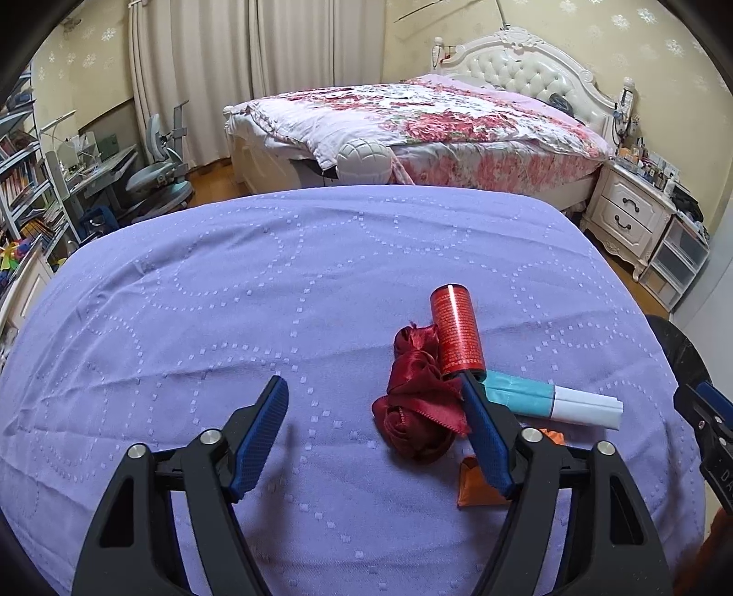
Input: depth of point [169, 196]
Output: 1.608 m
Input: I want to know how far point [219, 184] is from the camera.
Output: 1.945 m
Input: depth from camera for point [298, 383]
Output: 0.141 m
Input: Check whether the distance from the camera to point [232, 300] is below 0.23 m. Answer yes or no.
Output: yes
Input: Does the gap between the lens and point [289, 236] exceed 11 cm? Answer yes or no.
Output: yes
